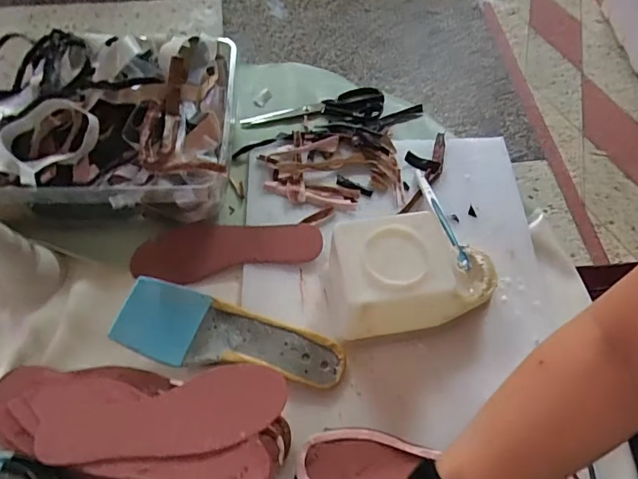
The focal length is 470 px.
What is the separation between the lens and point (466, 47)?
1.894m

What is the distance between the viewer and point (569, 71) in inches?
71.97

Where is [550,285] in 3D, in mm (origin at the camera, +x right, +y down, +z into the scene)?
(288, 58, 574)

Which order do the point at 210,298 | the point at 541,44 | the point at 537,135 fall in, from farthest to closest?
the point at 541,44 > the point at 537,135 > the point at 210,298

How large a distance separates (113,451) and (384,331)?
299 mm

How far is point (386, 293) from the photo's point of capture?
1.486ft

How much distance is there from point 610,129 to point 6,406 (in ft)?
6.214

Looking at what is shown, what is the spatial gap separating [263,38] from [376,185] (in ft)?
4.766

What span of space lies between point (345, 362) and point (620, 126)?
1.666m

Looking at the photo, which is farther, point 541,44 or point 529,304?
point 541,44

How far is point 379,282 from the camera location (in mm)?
455

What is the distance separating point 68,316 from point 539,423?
505mm

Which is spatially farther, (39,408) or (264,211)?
(264,211)

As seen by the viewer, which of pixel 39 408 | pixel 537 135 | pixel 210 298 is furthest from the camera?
pixel 537 135

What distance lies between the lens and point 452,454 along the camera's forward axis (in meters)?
0.324

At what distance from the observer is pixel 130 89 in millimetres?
590

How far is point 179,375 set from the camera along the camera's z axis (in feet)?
1.696

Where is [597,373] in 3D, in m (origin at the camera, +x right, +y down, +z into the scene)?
(0.175, 0.084, 0.287)

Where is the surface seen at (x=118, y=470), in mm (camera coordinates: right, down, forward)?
(-185, 213, 432)

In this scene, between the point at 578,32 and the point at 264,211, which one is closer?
the point at 264,211

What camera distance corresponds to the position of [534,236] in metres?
0.615

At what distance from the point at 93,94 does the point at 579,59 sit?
75.50 inches

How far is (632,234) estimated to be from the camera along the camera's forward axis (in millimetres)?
1473
